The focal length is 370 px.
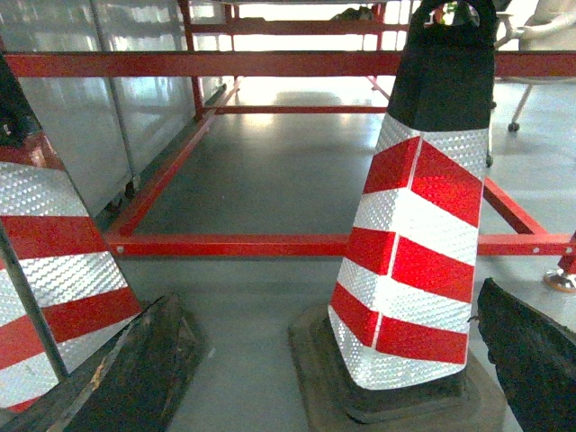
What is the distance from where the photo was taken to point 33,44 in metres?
0.860

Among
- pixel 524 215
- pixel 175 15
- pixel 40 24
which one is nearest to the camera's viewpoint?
pixel 40 24

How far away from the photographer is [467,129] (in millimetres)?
444

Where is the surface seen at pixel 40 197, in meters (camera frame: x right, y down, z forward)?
(-0.335, -0.036, 0.474)

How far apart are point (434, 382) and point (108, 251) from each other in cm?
58.6

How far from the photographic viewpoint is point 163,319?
92 mm

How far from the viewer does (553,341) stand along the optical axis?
7.6 cm

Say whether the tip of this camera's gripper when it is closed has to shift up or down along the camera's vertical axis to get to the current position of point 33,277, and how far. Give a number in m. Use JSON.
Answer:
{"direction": "down", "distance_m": 0.046}

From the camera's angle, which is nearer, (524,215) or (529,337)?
(529,337)

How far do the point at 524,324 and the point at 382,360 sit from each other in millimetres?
534

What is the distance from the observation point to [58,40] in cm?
94.4

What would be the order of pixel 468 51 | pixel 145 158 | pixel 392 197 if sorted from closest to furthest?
pixel 468 51 < pixel 392 197 < pixel 145 158

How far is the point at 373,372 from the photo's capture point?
58.3 cm

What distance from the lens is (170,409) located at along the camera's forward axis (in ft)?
2.114

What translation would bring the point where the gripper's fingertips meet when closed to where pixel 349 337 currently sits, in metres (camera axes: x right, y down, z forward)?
(0.083, 0.171, 0.526)

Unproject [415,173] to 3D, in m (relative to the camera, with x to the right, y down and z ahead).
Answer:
(0.149, -0.065, 0.456)

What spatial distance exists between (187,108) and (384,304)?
180.0cm

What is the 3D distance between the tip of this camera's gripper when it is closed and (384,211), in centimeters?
42.9

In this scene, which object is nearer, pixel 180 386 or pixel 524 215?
pixel 180 386

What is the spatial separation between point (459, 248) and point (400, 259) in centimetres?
9.0

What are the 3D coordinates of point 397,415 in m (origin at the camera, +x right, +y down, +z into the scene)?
(0.173, 0.328, 0.620)

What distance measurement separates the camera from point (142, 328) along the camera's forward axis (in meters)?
0.082

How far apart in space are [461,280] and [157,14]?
66.44 inches

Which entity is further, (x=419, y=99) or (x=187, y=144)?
(x=187, y=144)

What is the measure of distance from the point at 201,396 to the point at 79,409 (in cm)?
70.9

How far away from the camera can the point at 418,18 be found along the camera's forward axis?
0.443 meters

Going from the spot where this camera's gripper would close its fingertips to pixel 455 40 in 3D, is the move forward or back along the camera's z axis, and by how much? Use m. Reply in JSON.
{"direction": "forward", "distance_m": 0.310}
